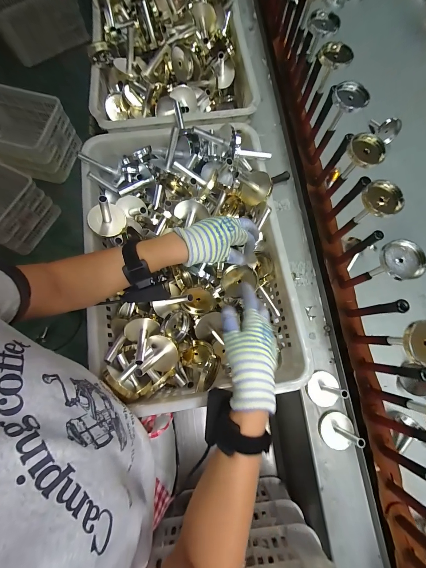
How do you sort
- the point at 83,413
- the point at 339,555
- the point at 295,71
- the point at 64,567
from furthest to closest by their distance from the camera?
the point at 295,71
the point at 339,555
the point at 83,413
the point at 64,567

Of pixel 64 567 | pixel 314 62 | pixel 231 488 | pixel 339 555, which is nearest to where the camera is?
pixel 64 567

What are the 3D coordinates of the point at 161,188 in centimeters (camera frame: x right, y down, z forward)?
(-9.7, -17.9, 46.1)

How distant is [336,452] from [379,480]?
0.079 metres

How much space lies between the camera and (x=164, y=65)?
56.0 centimetres

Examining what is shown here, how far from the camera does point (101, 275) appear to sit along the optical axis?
0.371m

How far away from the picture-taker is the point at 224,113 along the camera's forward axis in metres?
0.521

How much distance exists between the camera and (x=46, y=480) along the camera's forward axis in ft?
0.595

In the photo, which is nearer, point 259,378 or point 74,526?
point 74,526

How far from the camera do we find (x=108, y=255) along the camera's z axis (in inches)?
14.74

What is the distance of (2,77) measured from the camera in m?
1.839

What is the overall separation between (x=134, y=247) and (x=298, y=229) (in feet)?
1.294

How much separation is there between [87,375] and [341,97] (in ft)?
2.079

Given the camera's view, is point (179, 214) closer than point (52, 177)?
Yes

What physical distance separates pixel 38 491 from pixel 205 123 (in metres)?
0.613

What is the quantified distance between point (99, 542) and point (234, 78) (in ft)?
2.807

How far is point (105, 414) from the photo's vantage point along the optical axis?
258 mm

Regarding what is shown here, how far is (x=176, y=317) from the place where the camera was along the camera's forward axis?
1.599ft

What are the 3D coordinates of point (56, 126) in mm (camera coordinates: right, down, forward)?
(-967, -969, 1509)

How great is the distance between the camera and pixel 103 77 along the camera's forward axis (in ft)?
1.852

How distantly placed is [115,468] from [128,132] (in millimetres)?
568

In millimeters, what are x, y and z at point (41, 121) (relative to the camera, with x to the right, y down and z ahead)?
(-1099, -1045, 1569)
